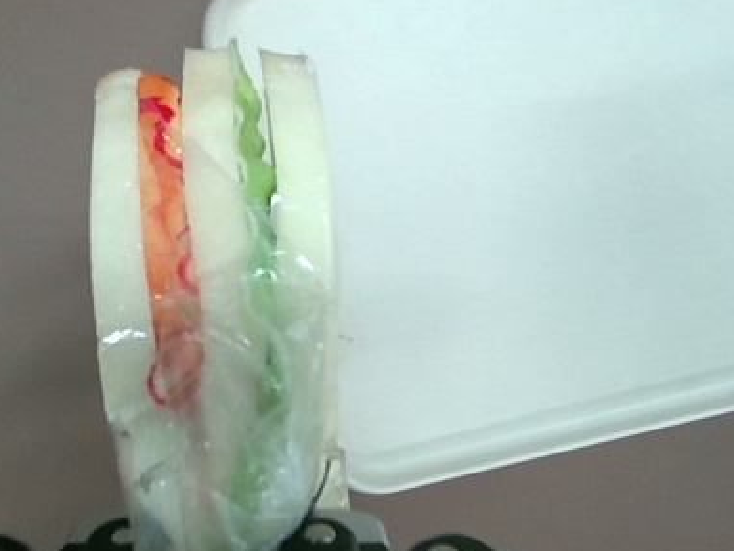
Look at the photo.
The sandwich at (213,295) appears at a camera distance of 116 mm.
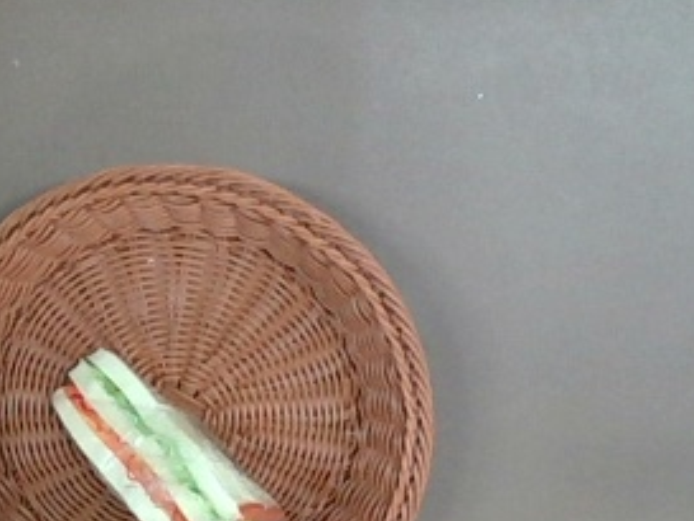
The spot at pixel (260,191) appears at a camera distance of 530 mm.
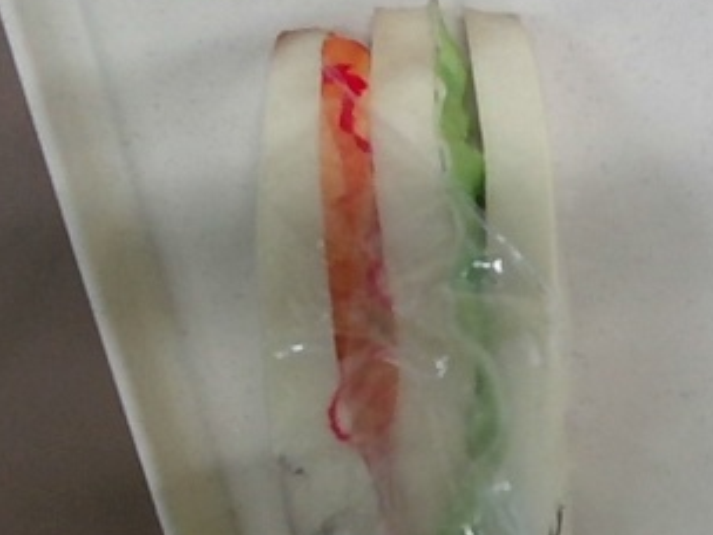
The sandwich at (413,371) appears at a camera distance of 133 mm.
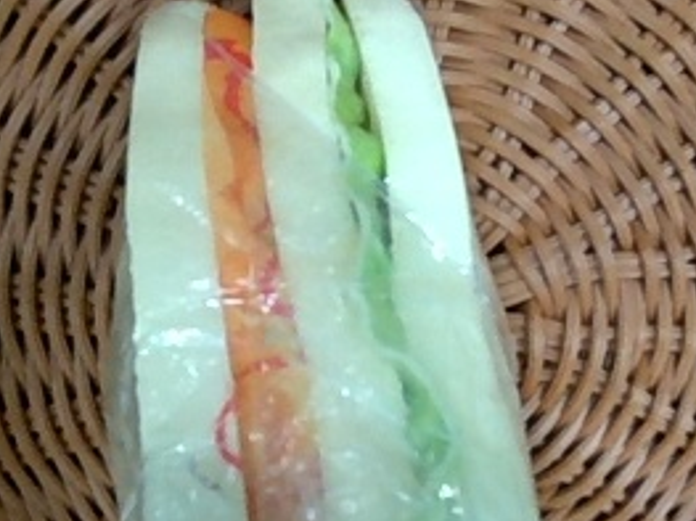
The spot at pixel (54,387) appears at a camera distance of 206 mm.
